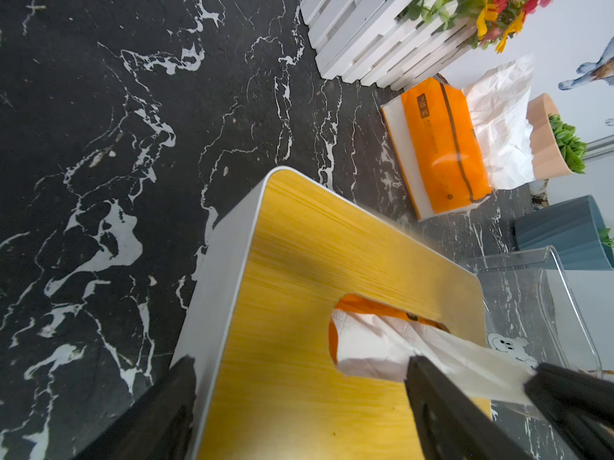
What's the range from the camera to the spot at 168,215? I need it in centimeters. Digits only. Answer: 17.7
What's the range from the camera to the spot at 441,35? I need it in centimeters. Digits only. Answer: 28.9
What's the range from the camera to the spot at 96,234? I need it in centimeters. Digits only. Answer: 15.2
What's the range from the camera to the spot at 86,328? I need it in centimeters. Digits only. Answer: 14.3
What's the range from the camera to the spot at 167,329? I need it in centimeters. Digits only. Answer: 16.4
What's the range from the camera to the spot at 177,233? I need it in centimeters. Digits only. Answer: 17.8
